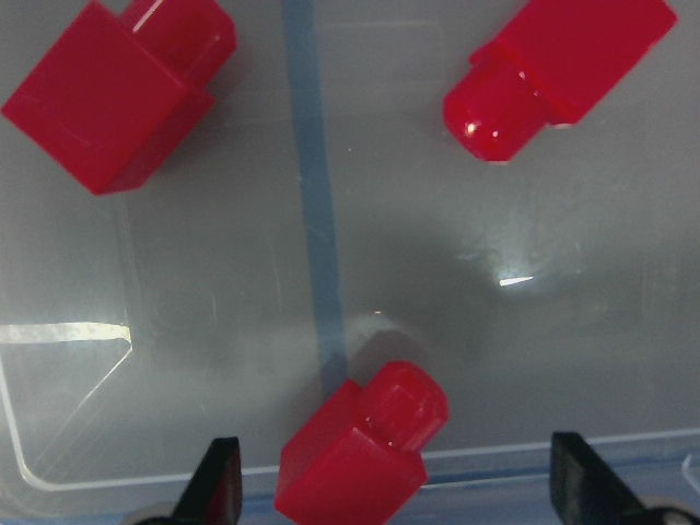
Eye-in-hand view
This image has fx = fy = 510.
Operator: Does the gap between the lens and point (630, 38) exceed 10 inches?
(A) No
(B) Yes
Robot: (A)
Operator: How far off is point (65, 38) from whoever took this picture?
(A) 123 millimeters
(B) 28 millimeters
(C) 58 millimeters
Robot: (A)
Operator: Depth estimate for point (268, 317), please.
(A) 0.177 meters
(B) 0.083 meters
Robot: (A)
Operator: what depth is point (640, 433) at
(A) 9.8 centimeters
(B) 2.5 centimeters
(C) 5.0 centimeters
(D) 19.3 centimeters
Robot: (D)
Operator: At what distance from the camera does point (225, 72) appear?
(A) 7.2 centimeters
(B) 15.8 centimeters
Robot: (B)
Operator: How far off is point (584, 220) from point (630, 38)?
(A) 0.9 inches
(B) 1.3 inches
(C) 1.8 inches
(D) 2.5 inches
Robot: (D)
